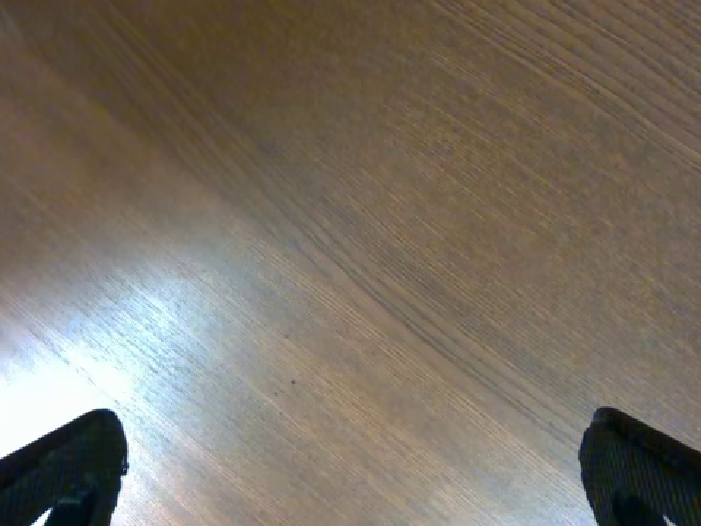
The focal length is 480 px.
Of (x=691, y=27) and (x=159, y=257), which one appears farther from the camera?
(x=159, y=257)

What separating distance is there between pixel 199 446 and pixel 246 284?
13.6 centimetres

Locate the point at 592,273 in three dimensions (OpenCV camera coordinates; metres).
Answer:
(0.137, 0.006, 0.264)

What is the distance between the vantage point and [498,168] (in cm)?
27.2

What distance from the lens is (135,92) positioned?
339mm

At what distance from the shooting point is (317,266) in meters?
0.314

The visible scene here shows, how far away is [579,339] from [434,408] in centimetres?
9.8

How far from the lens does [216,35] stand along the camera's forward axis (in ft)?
1.031

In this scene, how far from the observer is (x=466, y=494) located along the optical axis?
30.4 centimetres

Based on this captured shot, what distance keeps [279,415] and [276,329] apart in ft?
0.208

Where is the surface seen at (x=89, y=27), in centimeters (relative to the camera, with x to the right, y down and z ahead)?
(-18.8, -17.0, 34.3)

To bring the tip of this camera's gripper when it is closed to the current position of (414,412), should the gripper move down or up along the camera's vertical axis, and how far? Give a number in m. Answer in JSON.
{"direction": "down", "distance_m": 0.063}

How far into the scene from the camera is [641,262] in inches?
10.04

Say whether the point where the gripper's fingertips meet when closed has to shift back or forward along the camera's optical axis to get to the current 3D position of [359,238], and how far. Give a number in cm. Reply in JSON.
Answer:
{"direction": "forward", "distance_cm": 20.7}

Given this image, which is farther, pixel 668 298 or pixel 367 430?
pixel 367 430

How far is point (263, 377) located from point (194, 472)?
105 mm

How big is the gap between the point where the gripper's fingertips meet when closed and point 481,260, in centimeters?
20.5

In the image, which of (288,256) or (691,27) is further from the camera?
(288,256)

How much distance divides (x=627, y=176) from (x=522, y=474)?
0.188 metres

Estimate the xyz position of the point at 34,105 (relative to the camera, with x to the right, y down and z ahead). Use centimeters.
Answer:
(-24.3, -12.1, 36.8)

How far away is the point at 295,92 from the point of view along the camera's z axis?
0.994 feet

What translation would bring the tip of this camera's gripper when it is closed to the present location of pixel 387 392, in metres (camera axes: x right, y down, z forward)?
(0.023, 0.051, 0.216)

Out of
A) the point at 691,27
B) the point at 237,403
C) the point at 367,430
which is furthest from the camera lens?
the point at 237,403

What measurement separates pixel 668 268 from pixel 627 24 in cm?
13.1

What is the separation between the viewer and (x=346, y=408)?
32.1 cm

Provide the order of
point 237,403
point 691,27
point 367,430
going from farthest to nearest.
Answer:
point 237,403, point 367,430, point 691,27

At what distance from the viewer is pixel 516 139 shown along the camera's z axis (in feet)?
0.876
